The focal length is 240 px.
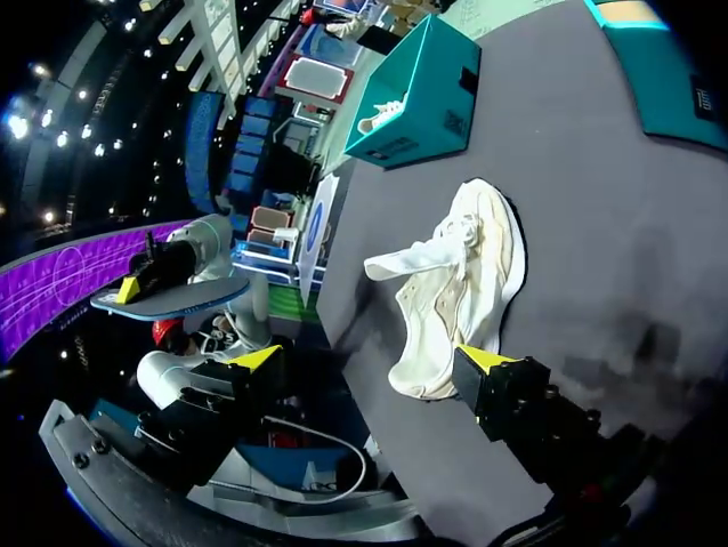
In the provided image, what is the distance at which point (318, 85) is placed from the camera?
5753mm

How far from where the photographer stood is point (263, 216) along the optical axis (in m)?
6.679

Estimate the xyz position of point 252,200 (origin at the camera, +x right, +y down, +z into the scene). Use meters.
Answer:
(-3.415, -2.198, 6.621)

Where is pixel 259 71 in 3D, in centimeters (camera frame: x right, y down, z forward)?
(-333.2, -624.0, 504.2)

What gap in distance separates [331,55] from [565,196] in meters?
8.327

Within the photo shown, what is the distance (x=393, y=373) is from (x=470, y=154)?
1.206 ft

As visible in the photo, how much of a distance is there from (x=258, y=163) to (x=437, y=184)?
7362 millimetres

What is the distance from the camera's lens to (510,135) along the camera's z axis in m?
0.271

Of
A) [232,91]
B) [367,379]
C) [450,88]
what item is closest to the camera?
[450,88]

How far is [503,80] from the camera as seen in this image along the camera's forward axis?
0.270 meters

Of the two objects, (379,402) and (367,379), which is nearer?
(379,402)

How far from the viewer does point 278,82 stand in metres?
5.332

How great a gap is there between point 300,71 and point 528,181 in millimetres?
8215

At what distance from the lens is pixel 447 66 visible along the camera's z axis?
30.1cm

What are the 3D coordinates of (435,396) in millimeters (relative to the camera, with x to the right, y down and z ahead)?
(80, 141, 241)

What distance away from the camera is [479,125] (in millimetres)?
333

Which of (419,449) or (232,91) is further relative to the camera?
(232,91)

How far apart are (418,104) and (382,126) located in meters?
0.086

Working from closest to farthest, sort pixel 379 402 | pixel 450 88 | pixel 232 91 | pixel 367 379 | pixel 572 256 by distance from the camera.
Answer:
pixel 572 256, pixel 450 88, pixel 379 402, pixel 367 379, pixel 232 91

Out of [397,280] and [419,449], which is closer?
[419,449]

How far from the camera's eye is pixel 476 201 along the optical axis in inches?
10.13

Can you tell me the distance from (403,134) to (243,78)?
8337 millimetres

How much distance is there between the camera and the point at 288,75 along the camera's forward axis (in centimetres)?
529.1
